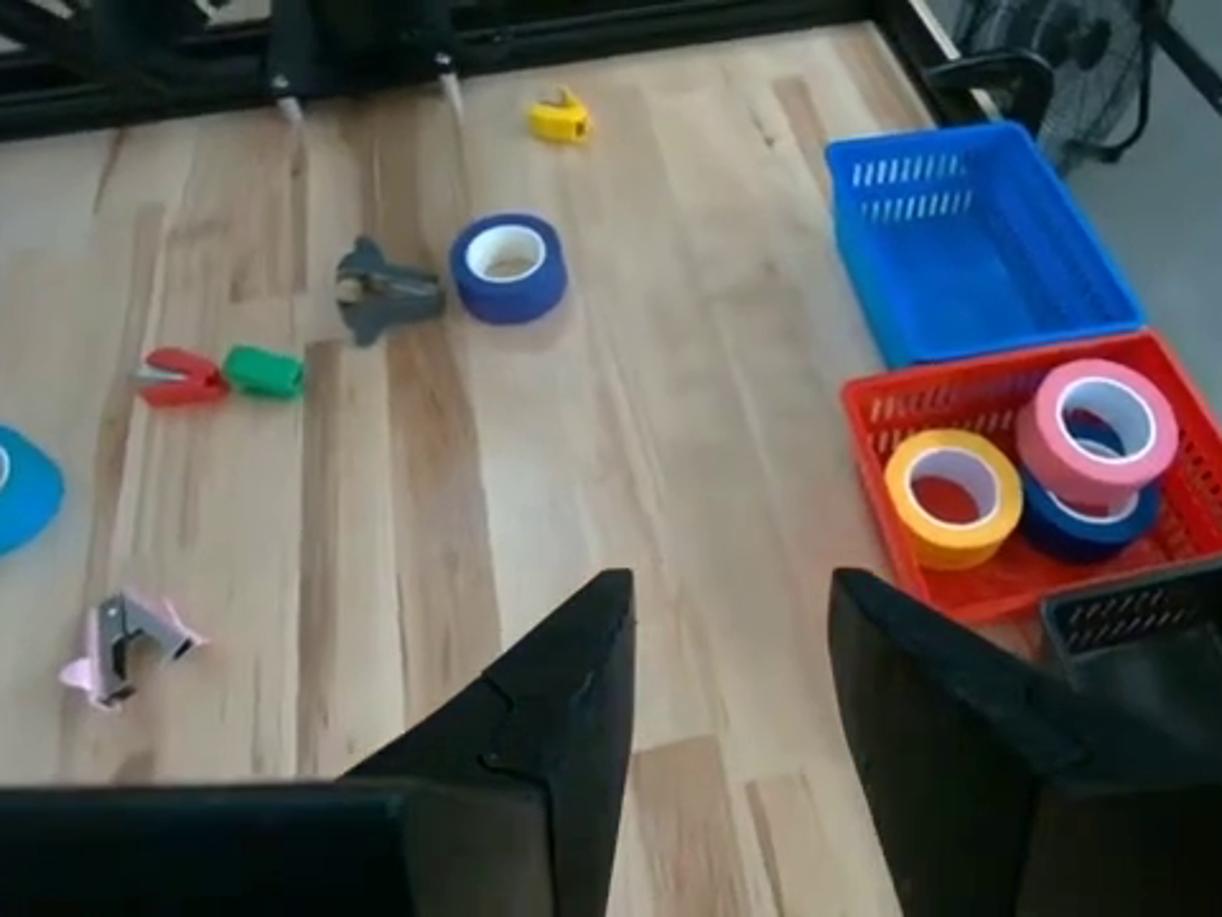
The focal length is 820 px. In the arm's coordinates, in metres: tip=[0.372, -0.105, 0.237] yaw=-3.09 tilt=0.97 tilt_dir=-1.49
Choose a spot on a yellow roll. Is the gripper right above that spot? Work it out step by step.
Yellow roll: at (958, 457)
Where the gripper would land: (717, 877)
Error right in the image ≈ 0.117 m
Error up in the image ≈ 0.170 m
Image right, in the arm's axes = (cos(yaw), sin(yaw)) = (cos(-3.09), sin(-3.09)) = (-0.999, -0.052)
Image up, in the arm's axes = (-sin(yaw), cos(yaw)) = (0.052, -0.999)
Move = error right × image right + error up × image up = 0.117 × (-0.999, -0.052) + 0.170 × (0.052, -0.999) = (-0.108, -0.176) m
Goal = tip + move = (0.372, -0.105) + (-0.108, -0.176) = (0.264, -0.281) m
Length of the move = √((-0.108)² + (-0.176)²) = 0.206 m
Lined up (within 0.02 m)? 0.206 ≥ 0.02, so no
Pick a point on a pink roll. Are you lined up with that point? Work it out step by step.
Pink roll: at (1093, 385)
Where the gripper would land: (717, 877)
Error right in the image ≈ 0.173 m
Error up in the image ≈ 0.187 m
Image right, in the arm's axes = (cos(yaw), sin(yaw)) = (cos(-3.09), sin(-3.09)) = (-0.999, -0.052)
Image up, in the arm's axes = (-sin(yaw), cos(yaw)) = (0.052, -0.999)
Move = error right × image right + error up × image up = 0.173 × (-0.999, -0.052) + 0.187 × (0.052, -0.999) = (-0.163, -0.196) m
Goal = tip + move = (0.372, -0.105) + (-0.163, -0.196) = (0.209, -0.301) m
Length of the move = √((-0.163)² + (-0.196)²) = 0.255 m
Lined up (within 0.02 m)? 0.255 ≥ 0.02, so no
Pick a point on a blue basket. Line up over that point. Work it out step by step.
Blue basket: at (986, 276)
Where the gripper would land: (717, 877)
Error right in the image ≈ 0.164 m
Error up in the image ≈ 0.305 m
Image right, in the arm's axes = (cos(yaw), sin(yaw)) = (cos(-3.09), sin(-3.09)) = (-0.999, -0.052)
Image up, in the arm's axes = (-sin(yaw), cos(yaw)) = (0.052, -0.999)
Move = error right × image right + error up × image up = 0.164 × (-0.999, -0.052) + 0.305 × (0.052, -0.999) = (-0.148, -0.313) m
Goal = tip + move = (0.372, -0.105) + (-0.148, -0.313) = (0.224, -0.418) m
Length of the move = √((-0.148)² + (-0.313)²) = 0.346 m
Lined up before the move (within 0.02 m)? 0.346 ≥ 0.02, so no
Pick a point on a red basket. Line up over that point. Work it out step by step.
Red basket: at (968, 396)
Where the gripper would land: (717, 877)
Error right in the image ≈ 0.122 m
Error up in the image ≈ 0.194 m
Image right, in the arm's axes = (cos(yaw), sin(yaw)) = (cos(-3.09), sin(-3.09)) = (-0.999, -0.052)
Image up, in the arm's axes = (-sin(yaw), cos(yaw)) = (0.052, -0.999)
Move = error right × image right + error up × image up = 0.122 × (-0.999, -0.052) + 0.194 × (0.052, -0.999) = (-0.112, -0.200) m
Goal = tip + move = (0.372, -0.105) + (-0.112, -0.200) = (0.260, -0.305) m
Length of the move = √((-0.112)² + (-0.200)²) = 0.229 m
Lined up before the move (within 0.02 m)? 0.229 ≥ 0.02, so no
